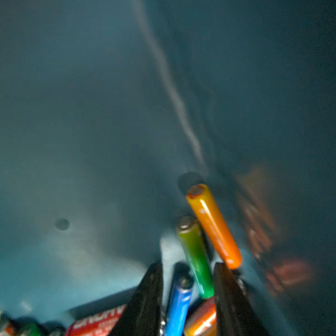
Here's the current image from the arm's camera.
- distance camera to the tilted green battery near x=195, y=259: 8.7cm
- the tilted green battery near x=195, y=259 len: 4.1cm
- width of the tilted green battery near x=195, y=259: 1.0cm
